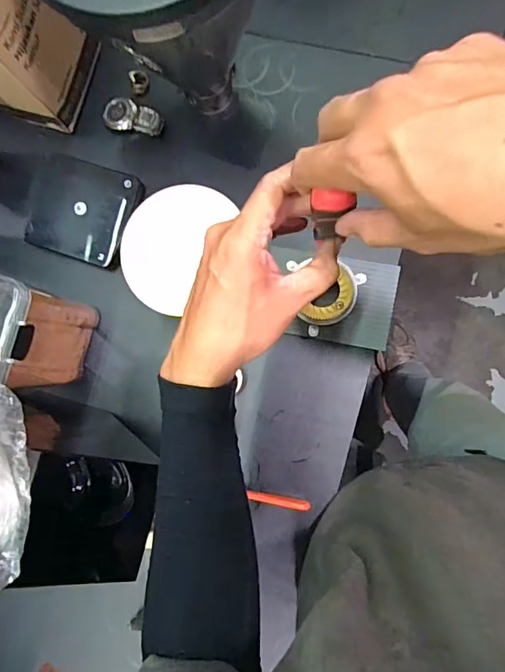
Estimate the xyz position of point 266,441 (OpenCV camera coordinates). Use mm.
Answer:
(16, 124, 527)

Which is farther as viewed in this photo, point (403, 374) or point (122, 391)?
point (403, 374)

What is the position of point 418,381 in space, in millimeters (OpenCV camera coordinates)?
(384, 106, 1047)

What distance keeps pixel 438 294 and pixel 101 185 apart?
1.12 metres

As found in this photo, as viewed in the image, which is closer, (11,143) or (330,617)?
(330,617)

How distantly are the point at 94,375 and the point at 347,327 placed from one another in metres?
0.31

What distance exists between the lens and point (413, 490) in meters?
0.41

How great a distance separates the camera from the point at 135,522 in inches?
16.31

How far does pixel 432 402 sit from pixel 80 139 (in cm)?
74.4

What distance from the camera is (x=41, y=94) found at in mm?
506

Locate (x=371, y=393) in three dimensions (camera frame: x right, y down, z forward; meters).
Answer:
(0.378, 0.183, 1.434)

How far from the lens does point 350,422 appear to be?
0.51 m

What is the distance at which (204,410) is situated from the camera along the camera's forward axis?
0.31 meters

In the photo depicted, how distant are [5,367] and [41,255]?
20.7cm

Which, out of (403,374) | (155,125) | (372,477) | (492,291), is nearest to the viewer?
(372,477)

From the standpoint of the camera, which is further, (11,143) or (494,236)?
(11,143)

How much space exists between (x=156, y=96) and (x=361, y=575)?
56.5 cm

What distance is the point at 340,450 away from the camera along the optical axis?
1.669 feet

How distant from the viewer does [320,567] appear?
0.43m

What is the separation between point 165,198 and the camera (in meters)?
0.49

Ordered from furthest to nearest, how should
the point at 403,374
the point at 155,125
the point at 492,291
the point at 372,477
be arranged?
the point at 492,291, the point at 403,374, the point at 155,125, the point at 372,477

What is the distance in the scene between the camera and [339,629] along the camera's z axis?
0.28 meters

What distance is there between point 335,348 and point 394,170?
0.34 meters
